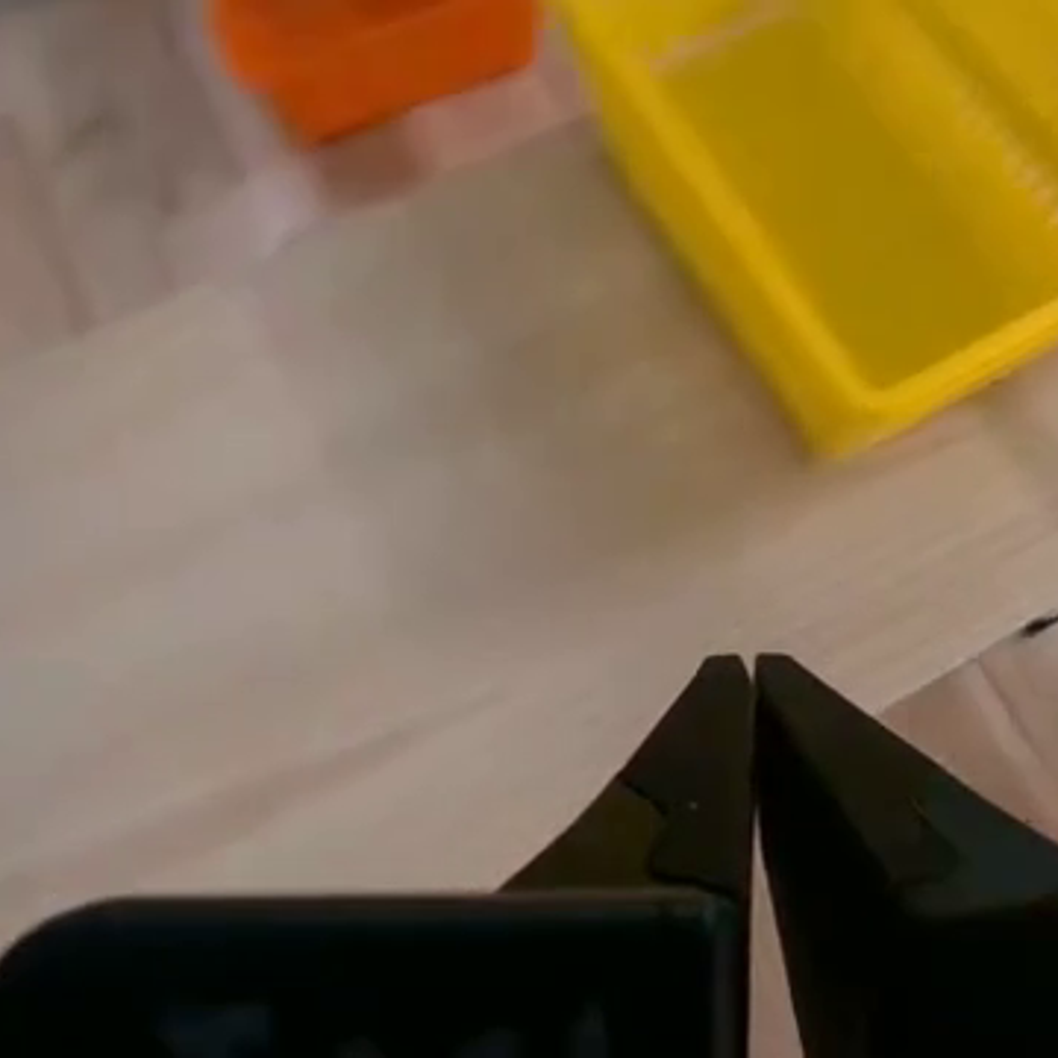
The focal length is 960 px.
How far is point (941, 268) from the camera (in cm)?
26.8
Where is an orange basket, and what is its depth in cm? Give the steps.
Position in the image: (345, 60)
Edges: (233, 70), (506, 70)
Apparent size = 506 - 233 = 273 px
True size ≈ 12.9 cm
Distance from the camera = focal length * true size / apparent size = 960 * 12.9 / 273 = 45.4 cm
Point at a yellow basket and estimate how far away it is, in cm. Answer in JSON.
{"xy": [933, 171], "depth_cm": 27.6}
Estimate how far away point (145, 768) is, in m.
0.23
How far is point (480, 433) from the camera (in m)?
0.26
